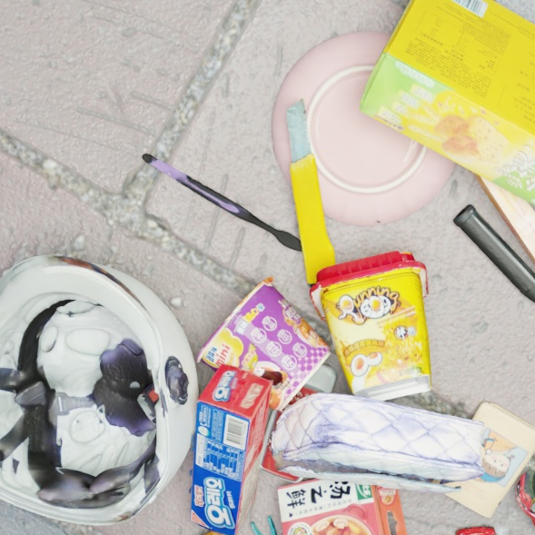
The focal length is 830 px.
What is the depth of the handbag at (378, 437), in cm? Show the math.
Opposite edges: (272, 429), (483, 454)
True size ≈ 21.1 cm
Apparent size = √((483 − 272)² + (454 − 429)²) = 212 px
Depth = focal length × true size ÷ apparent size = 830 × 21.1 ÷ 212 = 82.6 cm
